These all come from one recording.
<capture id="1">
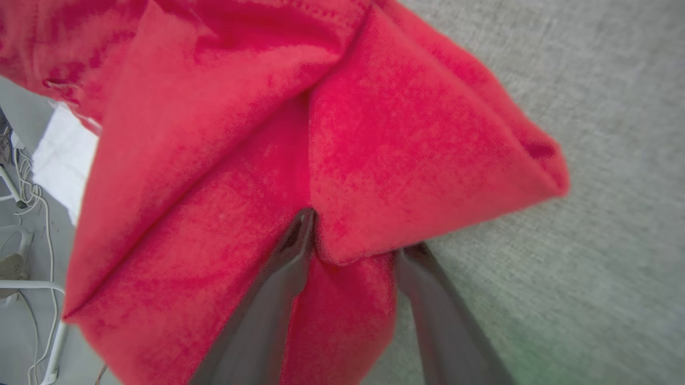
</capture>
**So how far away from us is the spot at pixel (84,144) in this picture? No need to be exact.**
approx. 11 cm

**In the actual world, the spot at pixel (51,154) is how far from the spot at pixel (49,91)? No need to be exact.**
approx. 3 cm

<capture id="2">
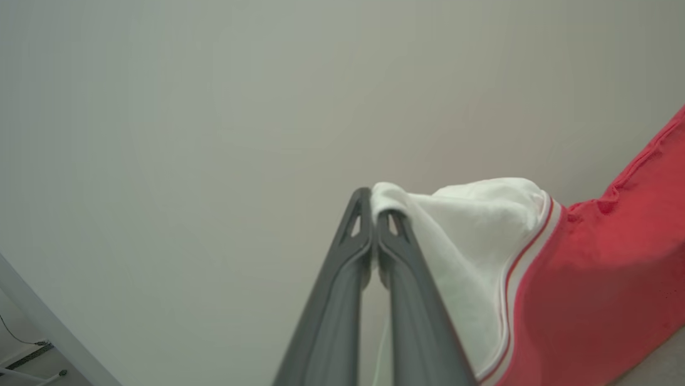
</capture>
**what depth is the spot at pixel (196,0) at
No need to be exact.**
approx. 37 cm

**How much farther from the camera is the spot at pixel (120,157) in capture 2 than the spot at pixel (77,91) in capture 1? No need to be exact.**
29 cm

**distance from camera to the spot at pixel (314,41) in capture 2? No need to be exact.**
approx. 39 cm

